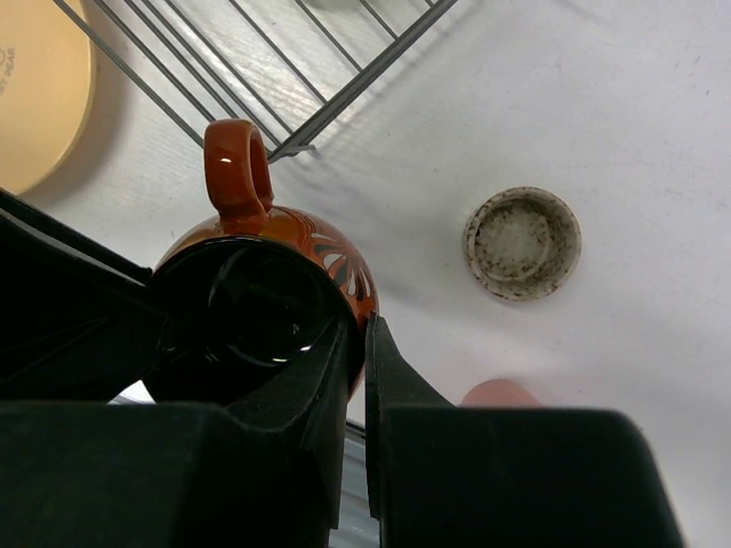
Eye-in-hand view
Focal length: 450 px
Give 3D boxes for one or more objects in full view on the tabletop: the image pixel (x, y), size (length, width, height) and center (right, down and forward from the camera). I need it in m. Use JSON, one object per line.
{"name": "speckled ceramic bowl", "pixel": [523, 243], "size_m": [0.070, 0.069, 0.039], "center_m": [0.102, -0.021, 0.300]}

